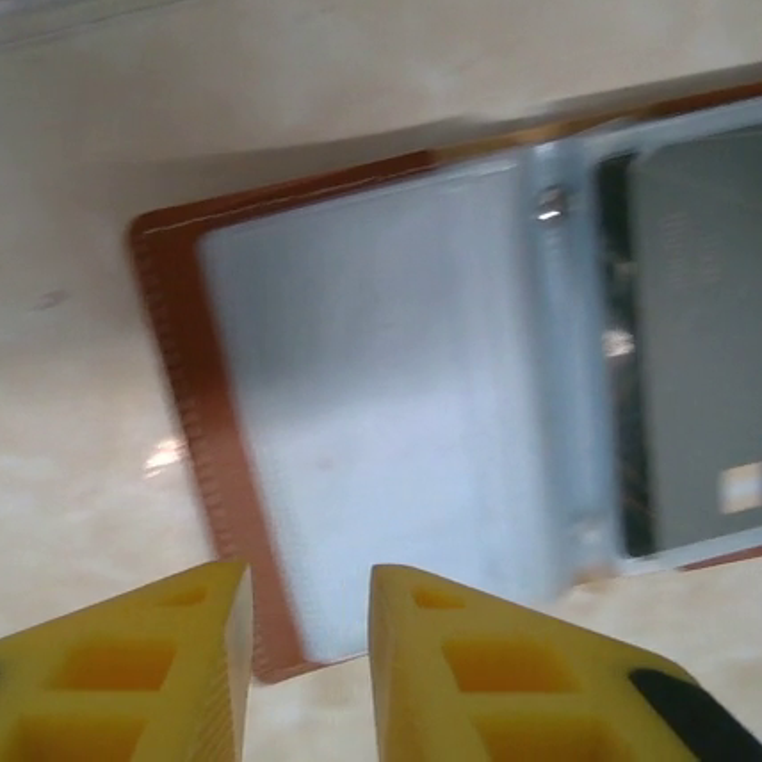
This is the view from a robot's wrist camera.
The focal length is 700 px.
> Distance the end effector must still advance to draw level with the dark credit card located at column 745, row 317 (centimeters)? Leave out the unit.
5.4
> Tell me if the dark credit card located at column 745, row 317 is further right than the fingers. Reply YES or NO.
YES.
